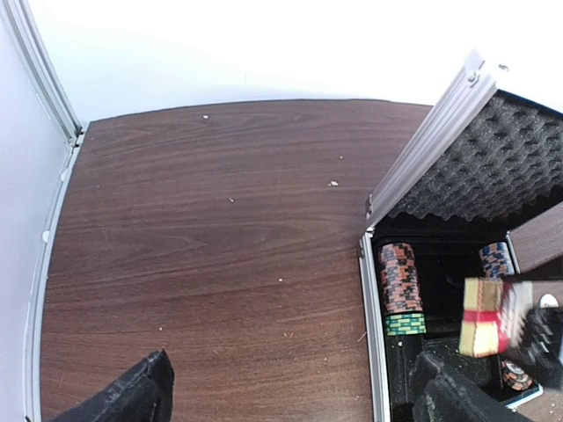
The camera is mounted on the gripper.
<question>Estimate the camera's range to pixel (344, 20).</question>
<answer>Approx. 34.8 centimeters.</answer>
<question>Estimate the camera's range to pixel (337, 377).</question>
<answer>Approx. 24.9 centimeters.</answer>
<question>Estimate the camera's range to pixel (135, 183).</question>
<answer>Approx. 34.0 centimeters.</answer>
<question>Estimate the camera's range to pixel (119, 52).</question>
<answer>Approx. 32.3 centimeters.</answer>
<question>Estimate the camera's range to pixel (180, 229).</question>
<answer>Approx. 31.3 centimeters.</answer>
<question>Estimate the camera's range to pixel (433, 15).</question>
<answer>Approx. 34.0 centimeters.</answer>
